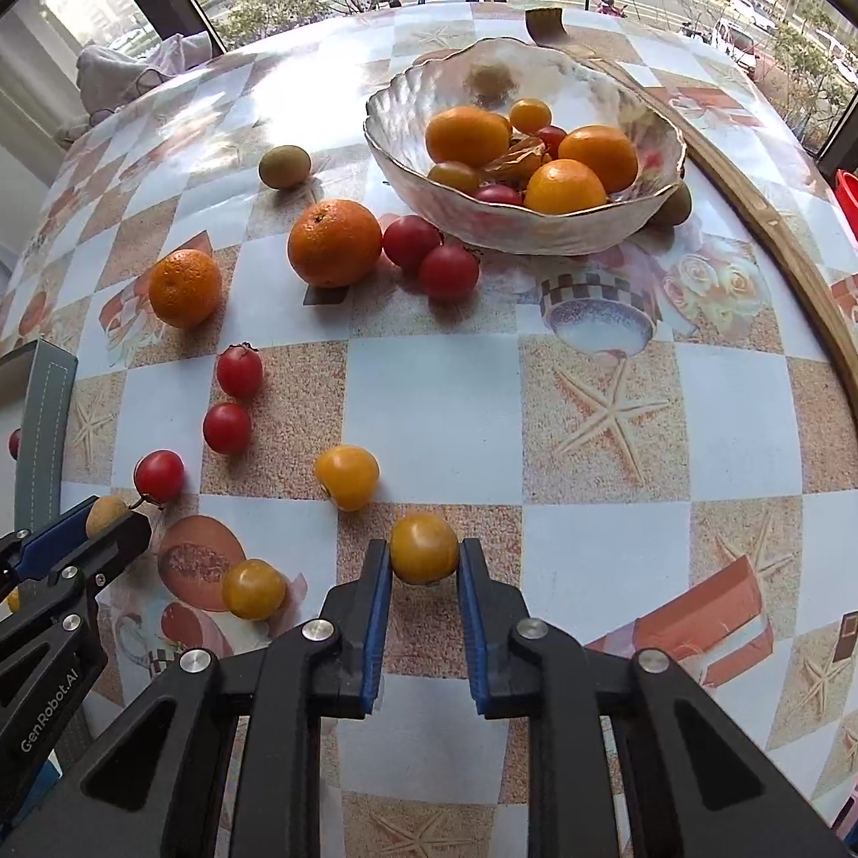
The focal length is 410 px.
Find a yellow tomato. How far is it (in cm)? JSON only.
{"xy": [424, 550], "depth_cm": 11.3}
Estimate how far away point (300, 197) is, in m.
0.178
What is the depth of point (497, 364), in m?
0.148
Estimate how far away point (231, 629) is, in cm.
14.7
